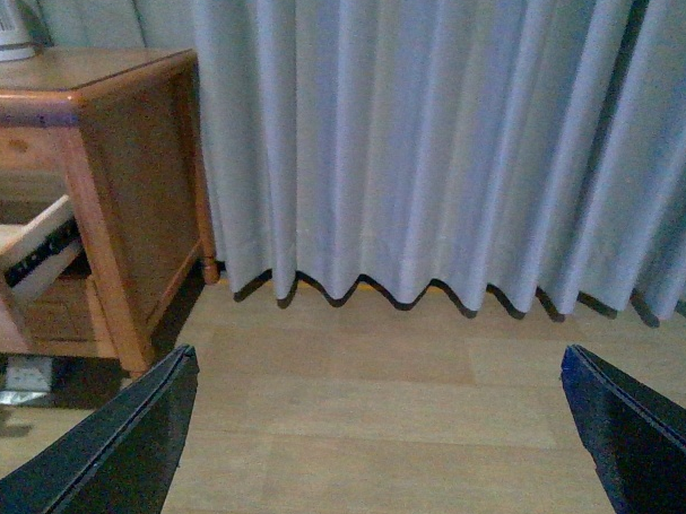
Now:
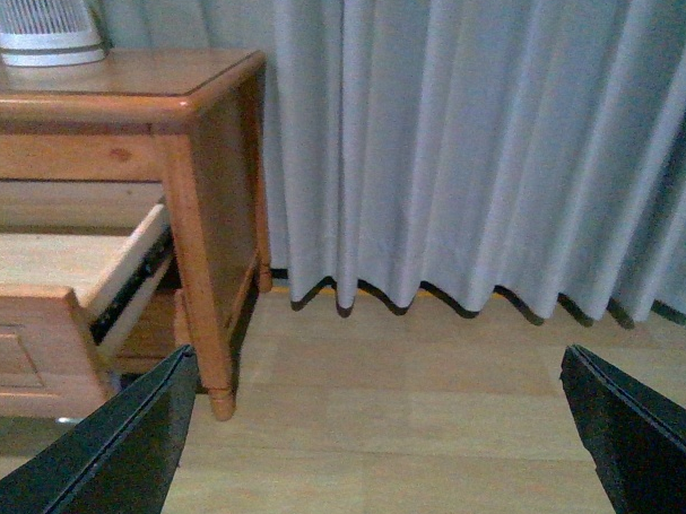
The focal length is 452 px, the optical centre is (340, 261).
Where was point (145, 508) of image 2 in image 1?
on the gripper
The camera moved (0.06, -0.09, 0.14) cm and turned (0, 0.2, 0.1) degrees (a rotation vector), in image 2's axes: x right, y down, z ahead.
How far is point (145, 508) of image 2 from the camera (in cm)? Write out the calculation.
In image 1: it moves with the camera, so can't triangulate
Estimated depth ≈ 8.0 cm
